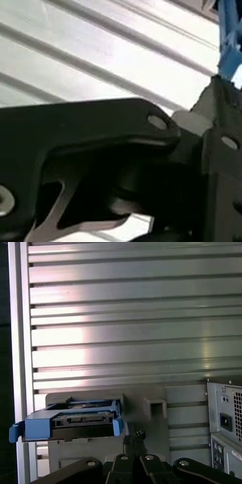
Looking through the camera, the surface at (180, 185) is about 11 centimetres away.
The camera is separated from the surface at (3, 153) by 9 centimetres.
In this image, the depth of the surface at (173, 126) is roughly 12 centimetres.
The camera's distance to the surface at (27, 1) is greater than its distance to the surface at (29, 188) by 29 centimetres.
The camera is separated from the surface at (70, 68) by 39 centimetres.
Between the surface at (27, 1) and the surface at (29, 188), the distance is 31 centimetres.
